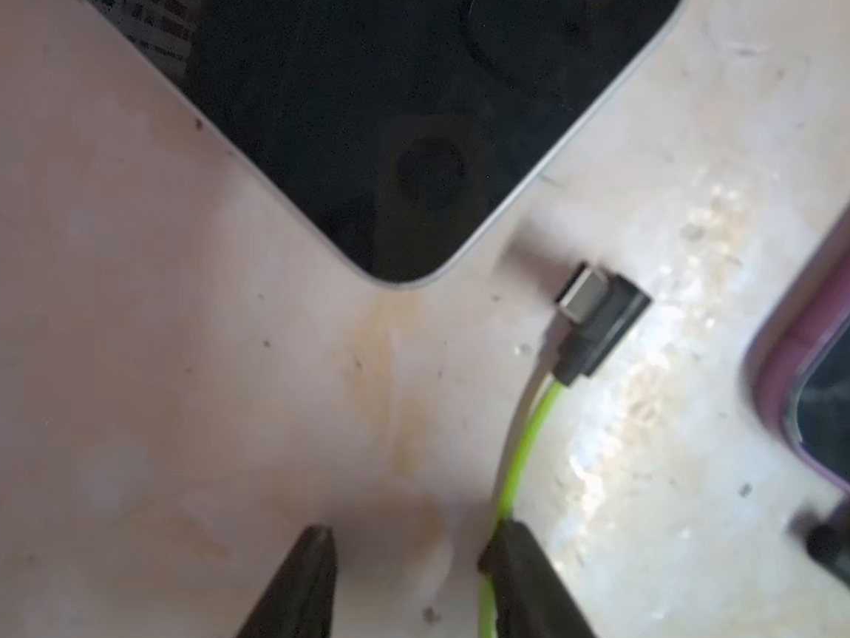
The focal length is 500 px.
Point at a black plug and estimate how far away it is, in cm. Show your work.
Position in the image: (602, 301)
Endpoints: (559, 354), (621, 277)
Apparent span = √((621 - 559)² + (354 - 277)²) = 99 px
Real span ≈ 1.6 cm
Depth = focal length × real span / apparent span = 500 × 1.6 / 99 = 8.1 cm
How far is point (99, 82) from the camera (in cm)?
8.7
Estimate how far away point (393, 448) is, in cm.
9.4
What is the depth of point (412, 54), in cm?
7.7
